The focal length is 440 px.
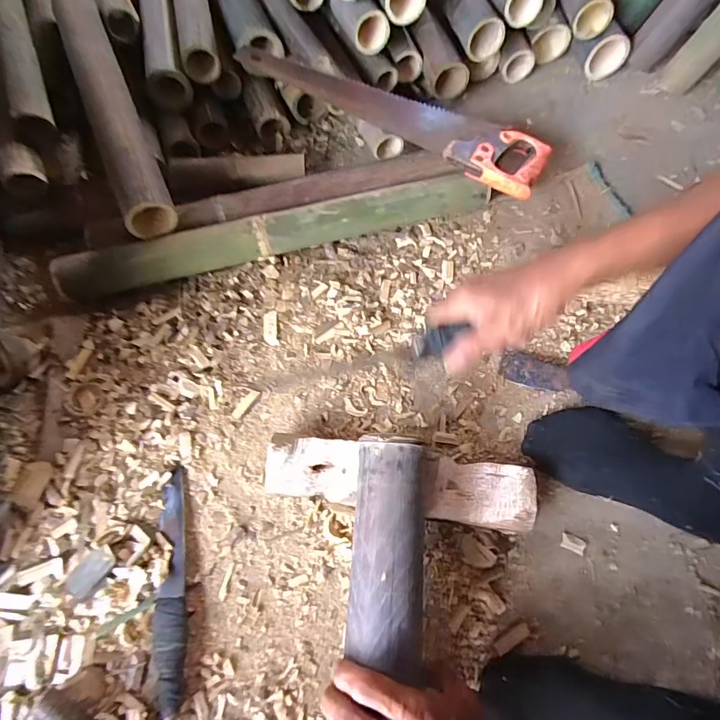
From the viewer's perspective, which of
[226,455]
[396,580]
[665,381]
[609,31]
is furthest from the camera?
[609,31]

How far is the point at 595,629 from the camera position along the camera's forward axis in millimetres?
461

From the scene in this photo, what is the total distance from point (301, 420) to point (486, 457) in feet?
0.79

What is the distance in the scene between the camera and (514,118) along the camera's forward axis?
0.81 meters

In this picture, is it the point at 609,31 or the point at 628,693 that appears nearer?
the point at 628,693

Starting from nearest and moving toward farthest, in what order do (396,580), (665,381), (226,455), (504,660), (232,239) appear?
(665,381), (396,580), (504,660), (226,455), (232,239)

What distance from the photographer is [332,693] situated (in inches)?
14.41

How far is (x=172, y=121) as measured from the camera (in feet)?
2.46

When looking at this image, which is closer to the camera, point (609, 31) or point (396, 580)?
point (396, 580)

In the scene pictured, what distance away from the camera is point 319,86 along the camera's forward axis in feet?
2.18

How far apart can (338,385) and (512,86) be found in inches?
27.73

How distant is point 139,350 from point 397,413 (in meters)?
0.38

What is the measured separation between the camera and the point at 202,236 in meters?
0.62

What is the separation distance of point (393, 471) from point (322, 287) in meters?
0.33

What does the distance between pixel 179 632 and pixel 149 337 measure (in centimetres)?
37.6

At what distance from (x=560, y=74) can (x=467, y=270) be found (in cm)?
51.1

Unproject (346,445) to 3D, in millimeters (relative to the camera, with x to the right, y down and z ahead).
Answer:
(-16, 103, 524)

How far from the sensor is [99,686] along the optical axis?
17.63 inches

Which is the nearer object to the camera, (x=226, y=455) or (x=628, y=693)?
(x=628, y=693)

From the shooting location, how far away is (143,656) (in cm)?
46.2

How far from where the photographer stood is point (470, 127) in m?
0.69

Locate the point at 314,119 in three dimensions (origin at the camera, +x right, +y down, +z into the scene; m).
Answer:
(-0.084, -0.446, 0.809)

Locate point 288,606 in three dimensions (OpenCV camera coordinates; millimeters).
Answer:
(-79, 273, 482)
